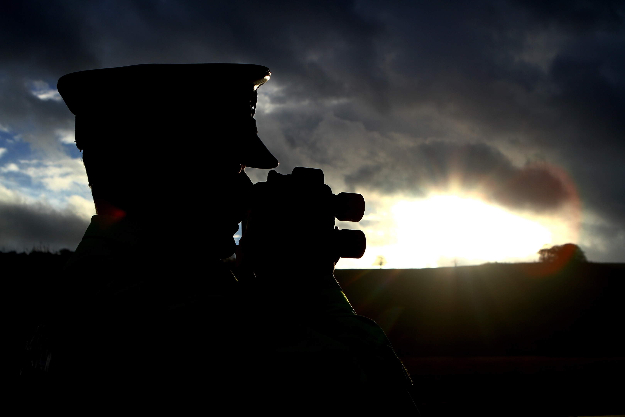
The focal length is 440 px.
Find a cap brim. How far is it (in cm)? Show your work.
Position in the image: (257, 154)
Endpoints: (244, 141), (274, 167)
Size in pixels = √((274 − 244)² + (167 − 141)²) = 40 px
Actual size ≈ 6.0 cm
Distance from the camera = focal length × actual size / size in pixels = 440 × 6.0 / 40 = 66.0 cm
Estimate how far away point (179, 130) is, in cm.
56.8
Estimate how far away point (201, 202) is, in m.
0.57
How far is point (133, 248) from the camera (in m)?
0.51
